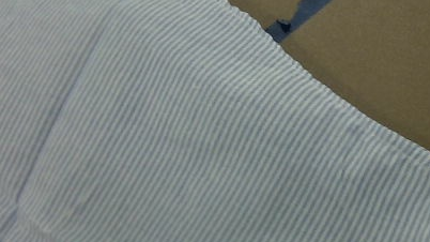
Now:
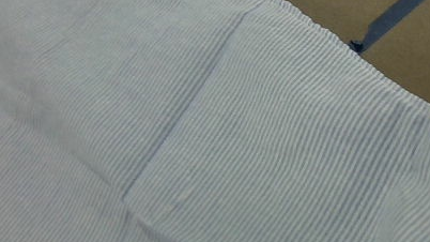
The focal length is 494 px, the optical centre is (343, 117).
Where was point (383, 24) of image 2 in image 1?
[314, 1]
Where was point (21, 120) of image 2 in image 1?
out of view
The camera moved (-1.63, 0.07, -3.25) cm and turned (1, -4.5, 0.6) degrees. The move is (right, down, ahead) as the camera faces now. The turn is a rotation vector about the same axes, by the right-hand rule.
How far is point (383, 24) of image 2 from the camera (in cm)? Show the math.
Match in image 1: (314, 1)
Lens distortion: small
Without the rotation = (314, 1) rotated by (-1, 4.5, -0.6) degrees = (352, 10)
Shift in x = 352 - 383 = -31 px
Pixels from centre = 352 - 343 = 9 px
Depth = (focal length * move right - pixels from centre * move ahead) / shift = (494 * (-1.63) - 9 * (-3.25)) / (-31) = (-805.22 - (-29.25)) / (-31) = -775.97 / (-31) = 25.0 cm
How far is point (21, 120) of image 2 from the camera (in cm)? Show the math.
Match in image 1: out of view, so can't triangulate
Estimated depth ≈ 28.7 cm
